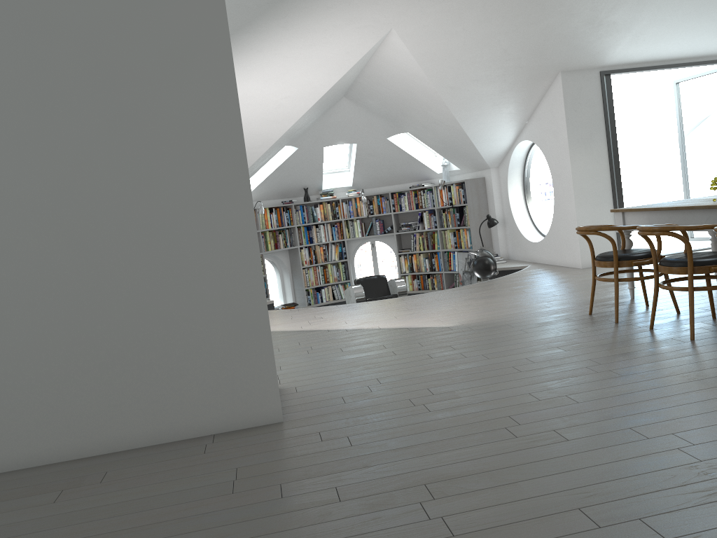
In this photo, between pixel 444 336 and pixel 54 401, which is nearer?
pixel 54 401

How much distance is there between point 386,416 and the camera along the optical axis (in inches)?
126

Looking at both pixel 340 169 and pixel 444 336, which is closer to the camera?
pixel 444 336

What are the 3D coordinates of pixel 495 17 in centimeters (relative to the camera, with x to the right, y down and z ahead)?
(142, -242, 645)

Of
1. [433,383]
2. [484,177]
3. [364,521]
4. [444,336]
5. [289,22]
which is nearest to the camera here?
[364,521]

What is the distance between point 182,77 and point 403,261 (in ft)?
28.1

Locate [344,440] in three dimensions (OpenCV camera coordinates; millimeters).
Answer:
(-65, 898, 2937)

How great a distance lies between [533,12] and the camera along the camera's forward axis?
648 cm

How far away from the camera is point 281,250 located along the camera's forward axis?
10925 millimetres

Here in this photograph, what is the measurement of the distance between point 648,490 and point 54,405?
2.72 meters

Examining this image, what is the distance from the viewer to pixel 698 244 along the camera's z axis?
8.67 meters

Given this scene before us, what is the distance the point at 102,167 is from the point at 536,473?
8.06ft

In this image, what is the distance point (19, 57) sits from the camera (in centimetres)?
304

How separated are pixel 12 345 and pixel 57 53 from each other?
4.80 ft

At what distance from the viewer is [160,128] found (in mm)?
3161

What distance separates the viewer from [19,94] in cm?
304

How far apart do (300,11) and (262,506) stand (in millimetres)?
4747

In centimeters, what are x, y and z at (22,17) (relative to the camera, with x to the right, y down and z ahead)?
(-164, -114, 303)

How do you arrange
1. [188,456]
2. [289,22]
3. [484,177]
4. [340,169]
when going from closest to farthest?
[188,456] → [289,22] → [484,177] → [340,169]

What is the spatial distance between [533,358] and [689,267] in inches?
44.4

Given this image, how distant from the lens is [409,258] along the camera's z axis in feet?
37.5

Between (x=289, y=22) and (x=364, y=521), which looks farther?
(x=289, y=22)

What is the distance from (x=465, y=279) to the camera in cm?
1033
